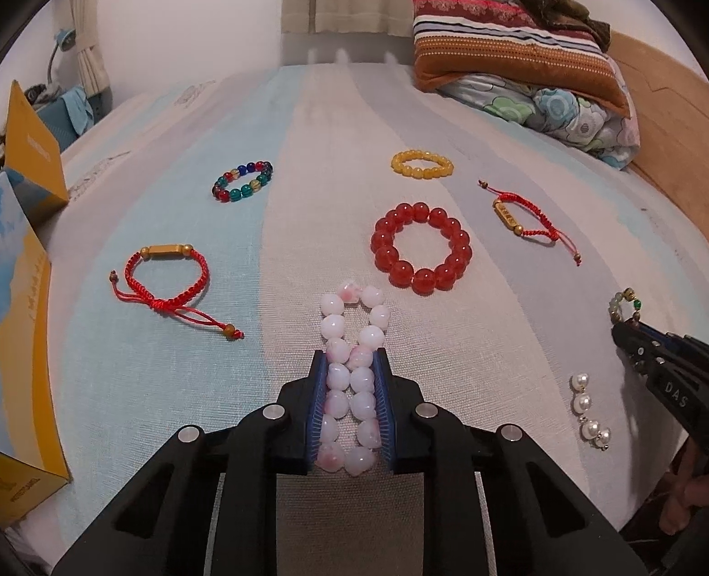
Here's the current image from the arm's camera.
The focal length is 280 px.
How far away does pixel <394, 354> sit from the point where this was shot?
12.6 centimetres
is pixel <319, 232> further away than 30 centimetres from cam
no
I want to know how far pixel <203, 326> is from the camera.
12.7 centimetres
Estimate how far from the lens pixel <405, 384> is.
9.4 centimetres
